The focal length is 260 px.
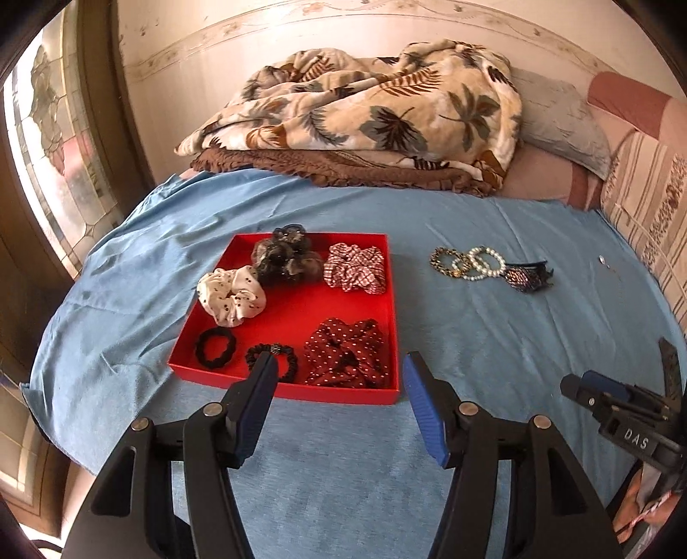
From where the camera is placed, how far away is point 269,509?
0.533ft

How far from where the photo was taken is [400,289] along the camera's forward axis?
346mm

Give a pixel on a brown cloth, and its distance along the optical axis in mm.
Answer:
(344, 170), 558 mm

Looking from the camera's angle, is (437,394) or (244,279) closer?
(437,394)

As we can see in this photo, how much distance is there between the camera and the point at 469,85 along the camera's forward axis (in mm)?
403

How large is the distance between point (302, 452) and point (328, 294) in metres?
0.194

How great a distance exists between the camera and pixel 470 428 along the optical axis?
6.4 cm

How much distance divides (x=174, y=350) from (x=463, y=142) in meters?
0.640

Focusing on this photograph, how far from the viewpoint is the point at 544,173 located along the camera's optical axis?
500mm

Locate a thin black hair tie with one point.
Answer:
(292, 361)

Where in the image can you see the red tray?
[284,389]

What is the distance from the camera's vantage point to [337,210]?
1.609 ft

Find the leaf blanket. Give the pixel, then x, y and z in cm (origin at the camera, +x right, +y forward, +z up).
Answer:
[365,108], at (5.1, 46.6, 38.2)

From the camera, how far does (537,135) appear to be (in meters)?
0.425

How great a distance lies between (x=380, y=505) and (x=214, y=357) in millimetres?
229

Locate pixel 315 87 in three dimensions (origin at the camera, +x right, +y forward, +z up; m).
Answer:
(-0.068, 0.543, 0.527)

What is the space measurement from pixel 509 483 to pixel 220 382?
301mm

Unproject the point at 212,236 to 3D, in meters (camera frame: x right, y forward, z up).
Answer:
(-0.243, 0.448, 0.097)

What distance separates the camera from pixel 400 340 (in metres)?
0.290

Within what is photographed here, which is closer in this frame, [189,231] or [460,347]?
[460,347]

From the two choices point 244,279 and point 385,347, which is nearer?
point 385,347
